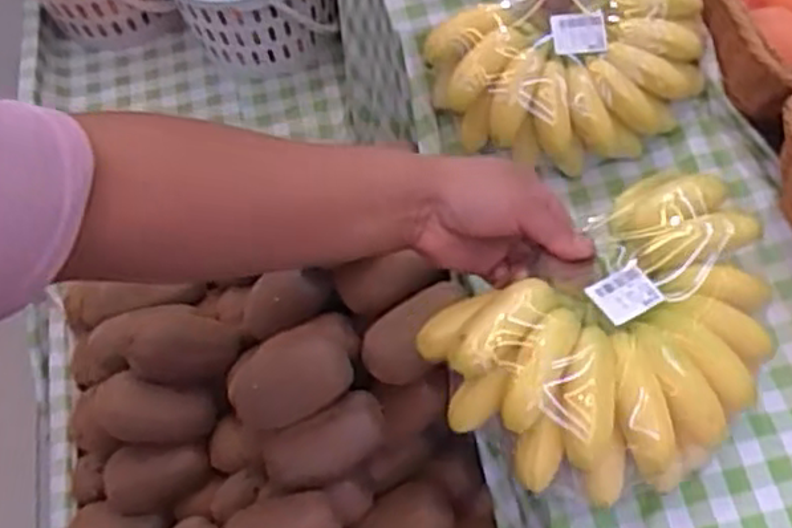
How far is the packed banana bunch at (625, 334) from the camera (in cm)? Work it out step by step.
Endpoints: (451, 430), (761, 226)
Real size ≈ 21.8 cm
Size in the image = √((761 − 451)² + (430 − 226)²) = 371 px
Focal length ≈ 870 px
Distance = focal length × real size ÷ size in the image = 870 × 21.8 ÷ 371 = 51.1 cm
